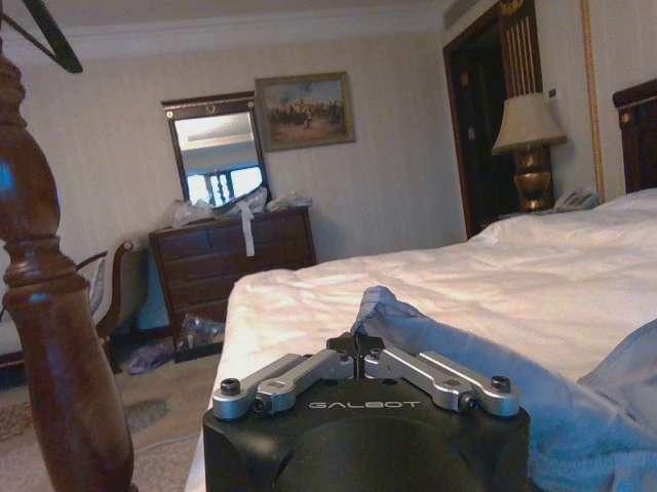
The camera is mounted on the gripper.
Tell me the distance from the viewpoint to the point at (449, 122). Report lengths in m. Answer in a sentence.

Its depth is about 3.80 metres.

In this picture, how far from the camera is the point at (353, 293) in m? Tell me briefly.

1.12 metres.

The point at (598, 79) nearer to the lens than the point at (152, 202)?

Yes.

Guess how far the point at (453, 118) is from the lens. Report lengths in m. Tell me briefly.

3.72 metres from the camera.

